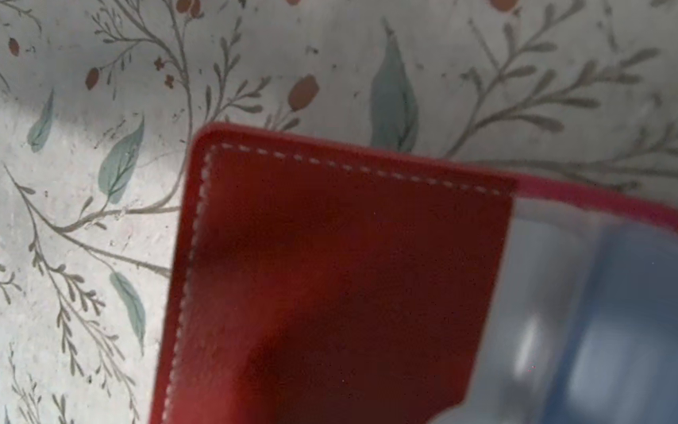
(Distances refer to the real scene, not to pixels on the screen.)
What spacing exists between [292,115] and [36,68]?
0.114m

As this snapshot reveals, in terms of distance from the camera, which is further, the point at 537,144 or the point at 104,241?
the point at 104,241

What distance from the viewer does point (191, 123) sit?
0.490ft

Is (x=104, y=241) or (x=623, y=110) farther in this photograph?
(x=104, y=241)

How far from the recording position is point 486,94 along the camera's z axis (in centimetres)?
11.4

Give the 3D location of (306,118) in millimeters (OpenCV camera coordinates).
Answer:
(-9, -22, 132)

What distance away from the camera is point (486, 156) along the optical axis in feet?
0.379

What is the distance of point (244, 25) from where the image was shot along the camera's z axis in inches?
5.39

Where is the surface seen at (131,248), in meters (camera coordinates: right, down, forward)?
(-0.068, 0.011, 0.168)

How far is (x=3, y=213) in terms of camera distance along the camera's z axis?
200 mm

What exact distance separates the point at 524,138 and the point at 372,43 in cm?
3.8

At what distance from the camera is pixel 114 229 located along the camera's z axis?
6.70 inches

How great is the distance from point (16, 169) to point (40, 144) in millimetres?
19

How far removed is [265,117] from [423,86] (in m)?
0.042

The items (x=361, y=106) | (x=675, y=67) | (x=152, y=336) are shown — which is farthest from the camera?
(x=152, y=336)

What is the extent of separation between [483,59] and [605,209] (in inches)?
1.35

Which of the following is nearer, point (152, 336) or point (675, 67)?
point (675, 67)

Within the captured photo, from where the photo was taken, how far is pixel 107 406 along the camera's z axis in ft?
0.599

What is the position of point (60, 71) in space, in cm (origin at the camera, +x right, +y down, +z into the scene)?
(-9.9, -4.7, 17.4)

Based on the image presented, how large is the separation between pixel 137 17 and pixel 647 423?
15.3 centimetres

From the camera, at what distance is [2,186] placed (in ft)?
0.651

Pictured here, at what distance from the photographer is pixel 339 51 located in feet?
0.414

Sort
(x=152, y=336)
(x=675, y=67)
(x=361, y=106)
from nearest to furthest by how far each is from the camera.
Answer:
(x=675, y=67) → (x=361, y=106) → (x=152, y=336)
